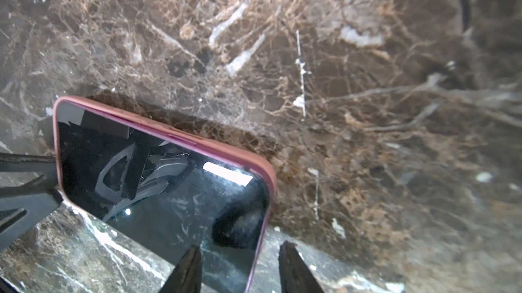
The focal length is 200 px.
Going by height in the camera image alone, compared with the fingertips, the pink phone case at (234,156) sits higher.
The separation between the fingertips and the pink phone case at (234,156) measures 44 mm.
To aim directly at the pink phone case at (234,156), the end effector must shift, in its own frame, up.
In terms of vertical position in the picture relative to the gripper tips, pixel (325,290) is further down.
